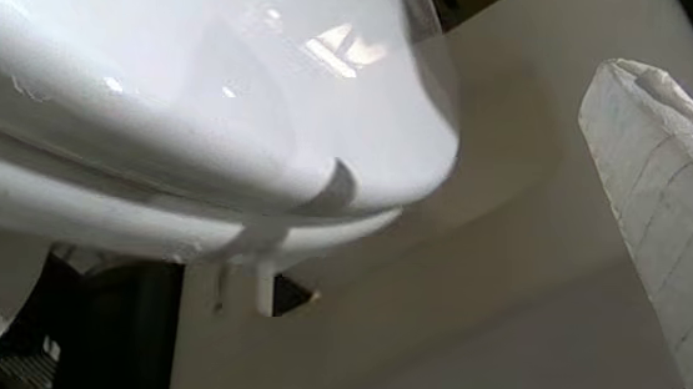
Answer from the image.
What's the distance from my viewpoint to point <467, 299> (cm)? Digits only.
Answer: 29.5
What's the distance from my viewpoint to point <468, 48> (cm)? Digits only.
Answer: 35.8
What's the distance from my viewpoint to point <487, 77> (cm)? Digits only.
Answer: 34.1
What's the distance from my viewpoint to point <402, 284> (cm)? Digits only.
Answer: 31.5
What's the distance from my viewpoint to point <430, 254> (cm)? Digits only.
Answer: 31.4
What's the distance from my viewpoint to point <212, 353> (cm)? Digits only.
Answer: 36.0
